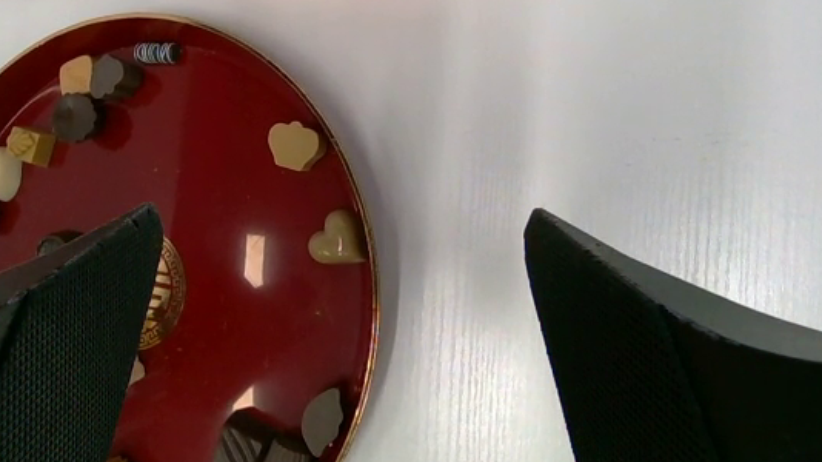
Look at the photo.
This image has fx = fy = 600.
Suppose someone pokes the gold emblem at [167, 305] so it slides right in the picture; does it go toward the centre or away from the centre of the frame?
Toward the centre
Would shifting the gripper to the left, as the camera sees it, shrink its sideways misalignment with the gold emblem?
Yes
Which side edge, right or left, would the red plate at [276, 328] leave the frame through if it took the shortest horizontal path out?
Left
